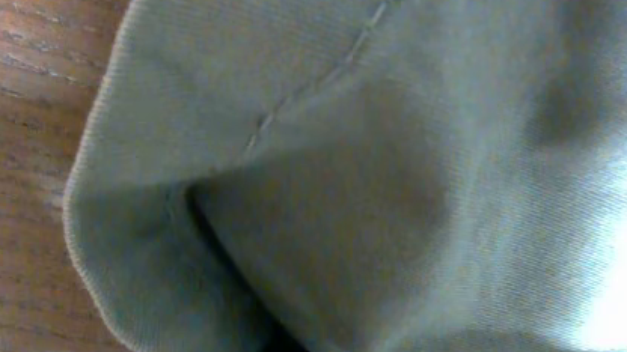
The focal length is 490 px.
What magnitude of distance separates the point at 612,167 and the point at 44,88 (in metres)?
0.118

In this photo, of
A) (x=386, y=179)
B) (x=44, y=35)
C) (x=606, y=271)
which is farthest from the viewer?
(x=606, y=271)

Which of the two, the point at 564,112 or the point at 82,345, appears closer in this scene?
the point at 82,345

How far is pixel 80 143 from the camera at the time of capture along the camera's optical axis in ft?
0.259

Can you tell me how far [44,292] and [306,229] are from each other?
51 millimetres

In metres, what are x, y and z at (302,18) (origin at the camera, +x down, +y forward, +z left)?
(-0.029, 0.090, 0.002)

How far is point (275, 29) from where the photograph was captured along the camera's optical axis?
8.9 cm

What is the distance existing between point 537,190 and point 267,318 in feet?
0.216

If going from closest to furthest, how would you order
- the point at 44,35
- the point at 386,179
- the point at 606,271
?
the point at 44,35, the point at 386,179, the point at 606,271

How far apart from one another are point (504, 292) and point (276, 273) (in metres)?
0.054

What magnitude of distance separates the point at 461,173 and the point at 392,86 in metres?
0.024

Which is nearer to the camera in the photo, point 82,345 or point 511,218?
point 82,345

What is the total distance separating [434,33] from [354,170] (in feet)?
0.100

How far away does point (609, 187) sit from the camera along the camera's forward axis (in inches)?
4.63

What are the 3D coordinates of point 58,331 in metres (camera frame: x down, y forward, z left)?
(0.028, 0.084, 0.046)

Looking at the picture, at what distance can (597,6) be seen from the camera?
0.349 ft

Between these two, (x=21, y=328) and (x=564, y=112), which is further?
(x=564, y=112)

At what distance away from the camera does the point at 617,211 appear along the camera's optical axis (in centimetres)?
12.0

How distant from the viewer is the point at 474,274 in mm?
113

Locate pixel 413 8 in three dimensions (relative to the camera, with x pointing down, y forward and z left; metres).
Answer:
(-0.032, 0.095, -0.019)

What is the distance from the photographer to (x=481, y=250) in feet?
0.369

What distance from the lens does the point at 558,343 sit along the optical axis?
124 millimetres

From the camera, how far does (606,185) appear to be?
0.385 feet
